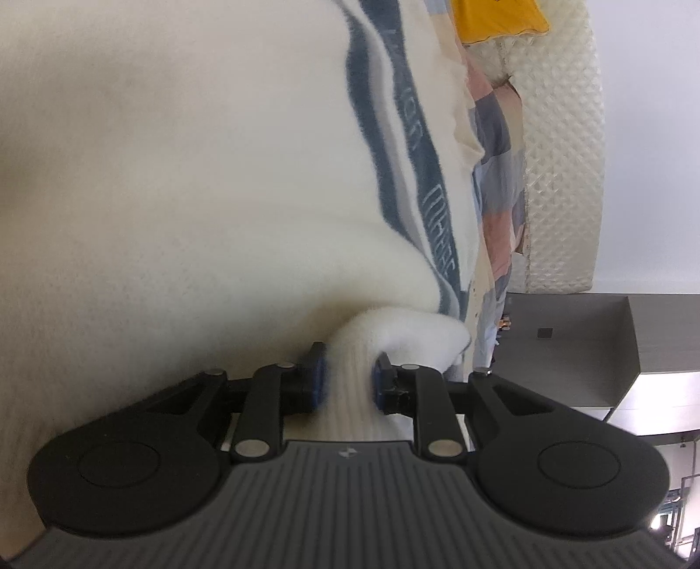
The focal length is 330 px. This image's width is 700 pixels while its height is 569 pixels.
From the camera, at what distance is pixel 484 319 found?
0.955 metres

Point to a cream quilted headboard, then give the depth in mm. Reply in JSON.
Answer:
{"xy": [565, 145], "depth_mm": 944}

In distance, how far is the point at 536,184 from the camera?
3.557 feet

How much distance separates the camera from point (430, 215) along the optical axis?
14.56 inches

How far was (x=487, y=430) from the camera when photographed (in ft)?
0.236

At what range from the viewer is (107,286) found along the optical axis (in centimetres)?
7.4

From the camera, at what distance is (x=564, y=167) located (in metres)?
0.999

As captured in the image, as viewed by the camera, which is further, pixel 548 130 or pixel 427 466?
pixel 548 130

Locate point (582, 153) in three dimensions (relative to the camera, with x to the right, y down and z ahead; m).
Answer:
(0.866, -0.452, 0.939)

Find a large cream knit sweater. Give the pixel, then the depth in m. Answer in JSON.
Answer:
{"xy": [197, 175], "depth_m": 0.102}

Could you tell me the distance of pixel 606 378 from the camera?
1304 mm

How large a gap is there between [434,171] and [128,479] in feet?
1.299

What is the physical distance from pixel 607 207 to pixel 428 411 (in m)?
1.494

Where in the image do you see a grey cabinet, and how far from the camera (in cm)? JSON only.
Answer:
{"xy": [569, 346], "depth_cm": 154.4}

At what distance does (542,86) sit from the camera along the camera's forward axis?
2.753 feet

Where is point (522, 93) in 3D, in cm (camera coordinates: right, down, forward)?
(58.6, -61.7, 87.9)

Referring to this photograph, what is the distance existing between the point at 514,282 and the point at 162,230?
1.573 metres

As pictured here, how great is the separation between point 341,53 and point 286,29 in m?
0.056

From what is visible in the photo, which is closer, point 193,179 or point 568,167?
point 193,179

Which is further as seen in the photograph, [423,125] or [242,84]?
[423,125]
